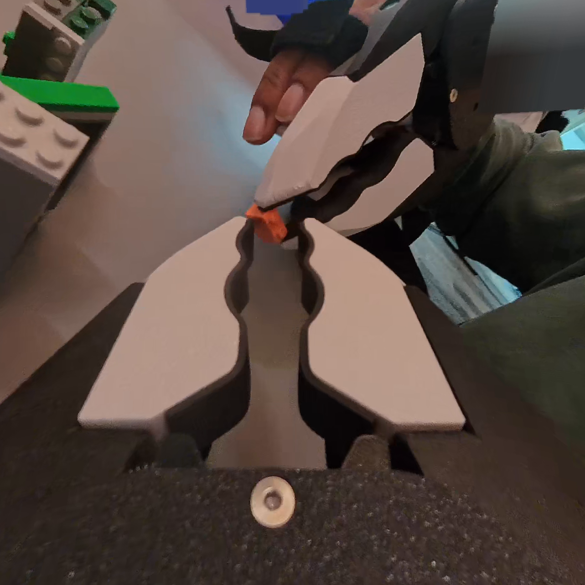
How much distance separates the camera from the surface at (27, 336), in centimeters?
13.5 centimeters
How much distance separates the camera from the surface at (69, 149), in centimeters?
8.0 centimeters
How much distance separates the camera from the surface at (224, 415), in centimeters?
7.4 centimeters
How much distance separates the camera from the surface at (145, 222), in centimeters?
19.1 centimeters
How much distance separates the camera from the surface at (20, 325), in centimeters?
13.5 centimeters
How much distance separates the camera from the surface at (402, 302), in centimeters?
9.1 centimeters
